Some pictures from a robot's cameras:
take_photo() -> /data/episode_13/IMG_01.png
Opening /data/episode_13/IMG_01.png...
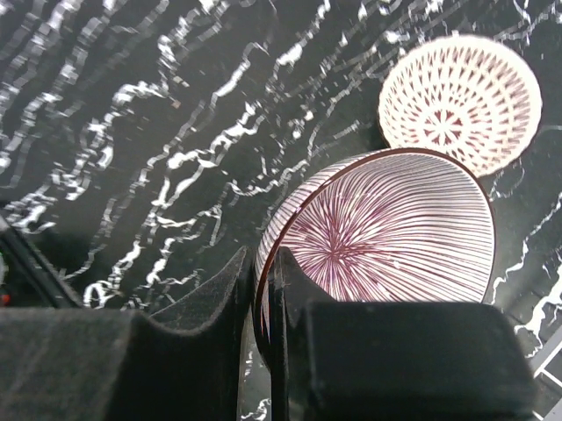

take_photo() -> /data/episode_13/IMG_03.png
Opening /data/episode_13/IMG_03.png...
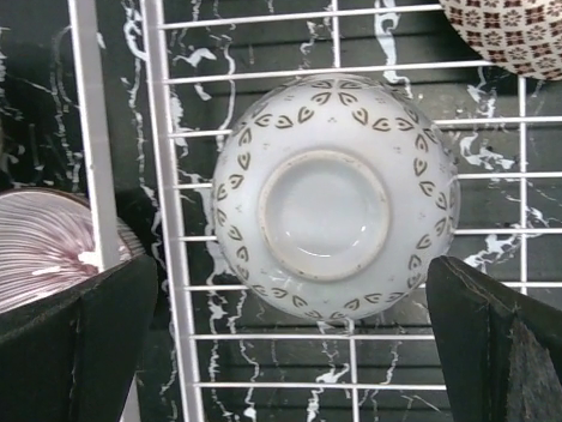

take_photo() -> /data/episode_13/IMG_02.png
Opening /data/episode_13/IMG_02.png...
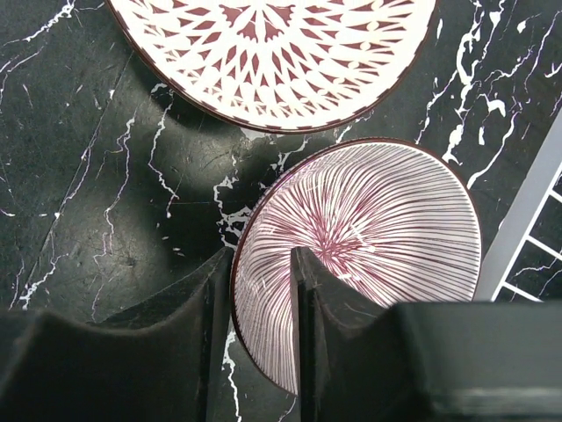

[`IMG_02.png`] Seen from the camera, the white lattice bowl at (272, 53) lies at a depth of 15.0 centimeters.
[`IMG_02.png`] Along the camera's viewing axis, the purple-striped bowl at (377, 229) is 17.6 centimeters out.
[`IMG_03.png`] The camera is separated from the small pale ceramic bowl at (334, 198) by 17.1 centimeters.
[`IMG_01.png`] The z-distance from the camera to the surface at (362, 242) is 17.7 centimeters.
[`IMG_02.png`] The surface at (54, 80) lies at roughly 14.2 centimeters from the camera.
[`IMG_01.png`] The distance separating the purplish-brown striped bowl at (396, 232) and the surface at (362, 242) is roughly 1.8 centimeters.
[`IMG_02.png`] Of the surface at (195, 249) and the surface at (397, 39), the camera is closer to the surface at (397, 39).
